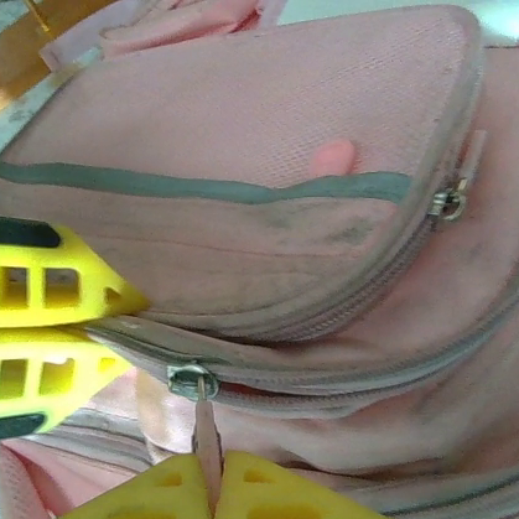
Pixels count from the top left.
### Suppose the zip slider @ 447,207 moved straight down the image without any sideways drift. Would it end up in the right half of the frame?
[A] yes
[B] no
[A] yes

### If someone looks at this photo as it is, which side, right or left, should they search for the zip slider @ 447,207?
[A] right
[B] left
[A] right

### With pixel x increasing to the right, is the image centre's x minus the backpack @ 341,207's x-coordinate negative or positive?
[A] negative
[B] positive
[A] negative

